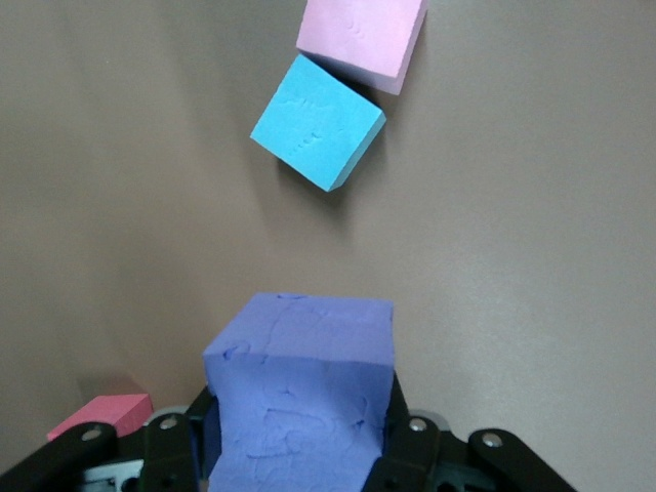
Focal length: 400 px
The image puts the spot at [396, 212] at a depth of 12 in.
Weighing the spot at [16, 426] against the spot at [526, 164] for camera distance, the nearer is the spot at [526, 164].
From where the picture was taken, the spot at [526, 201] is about 11 in away.
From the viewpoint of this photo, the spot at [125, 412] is 14 in away.
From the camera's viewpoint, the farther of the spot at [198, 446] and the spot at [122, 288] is the spot at [122, 288].
